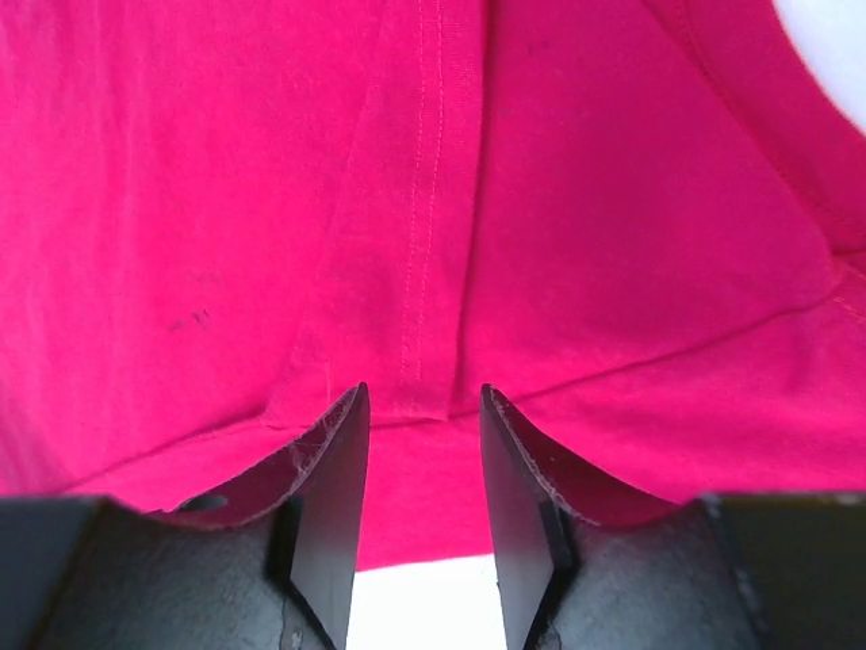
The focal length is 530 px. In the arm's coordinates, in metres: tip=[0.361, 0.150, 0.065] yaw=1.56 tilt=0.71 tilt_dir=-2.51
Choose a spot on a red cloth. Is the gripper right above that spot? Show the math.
Red cloth: pixel (590, 209)
Spot straight below the gripper: (485, 347)
Error right in the picture ≈ 0.033 m
Error up in the picture ≈ 0.049 m
Picture right, in the arm's axes = (cos(yaw), sin(yaw)) = (cos(1.56), sin(1.56)) = (0.011, 1.000)
Picture up, in the arm's axes = (-sin(yaw), cos(yaw)) = (-1.000, 0.011)
Move = error right · picture right + error up · picture up = 0.033 · (0.011, 1.000) + 0.049 · (-1.000, 0.011) = (-0.049, 0.034) m
Goal = tip + move = (0.361, 0.150) + (-0.049, 0.034) = (0.312, 0.184) m
Length of the move = √((-0.049)² + 0.034²) = 0.060 m
Lined up (within 0.02 m)? 0.060 ≥ 0.02, so no
